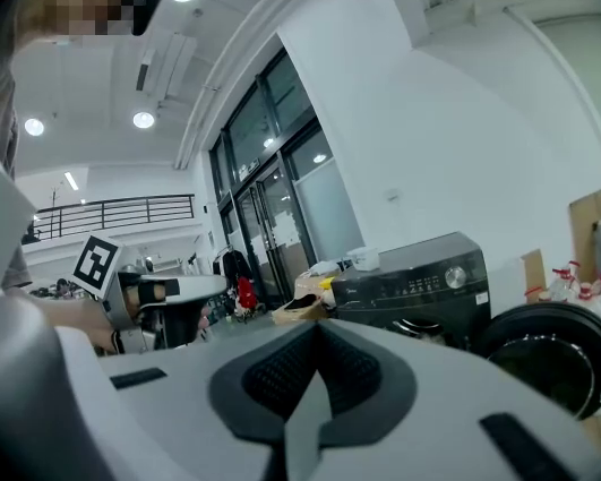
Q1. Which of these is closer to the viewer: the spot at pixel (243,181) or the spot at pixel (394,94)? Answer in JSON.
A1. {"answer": "spot at pixel (394,94)"}

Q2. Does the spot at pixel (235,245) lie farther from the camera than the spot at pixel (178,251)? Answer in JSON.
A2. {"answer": false}

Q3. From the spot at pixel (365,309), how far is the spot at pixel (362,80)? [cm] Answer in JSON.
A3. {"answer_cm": 186}

